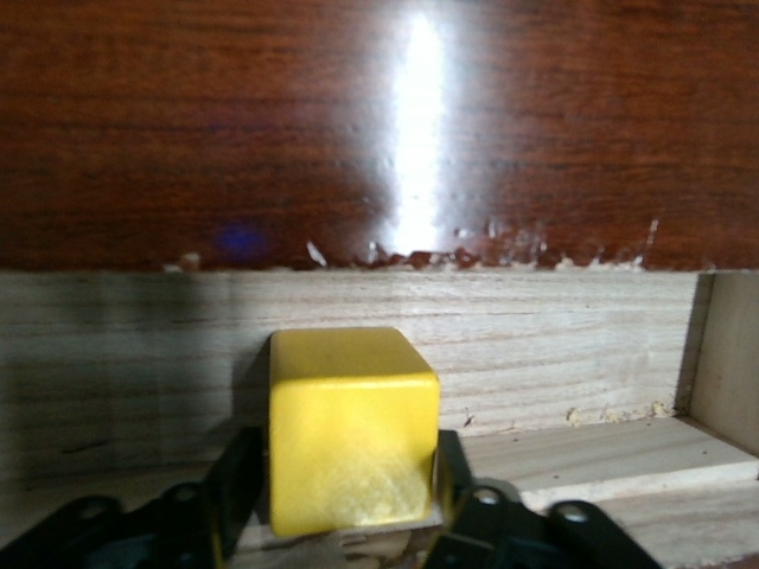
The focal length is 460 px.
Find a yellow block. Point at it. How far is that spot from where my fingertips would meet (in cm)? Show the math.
Where the fingertips would meet: pixel (352, 453), depth ≈ 16.4 cm
Yellow block: pixel (349, 427), depth ≈ 13.2 cm
Forward = object depth − fingertip depth = 13.2 − 16.4 = -3.2 cm
Right of the fingertips ≈ 0.1 cm
Down from the fingertips ≈ -1.9 cm
Total distance = √(forward² + right² + down²) = √((-3.2)² + 0.1² + (-1.9)²) = 3.7 cm
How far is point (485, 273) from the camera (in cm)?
18.8
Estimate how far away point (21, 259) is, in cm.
7.1
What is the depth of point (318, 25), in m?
0.07
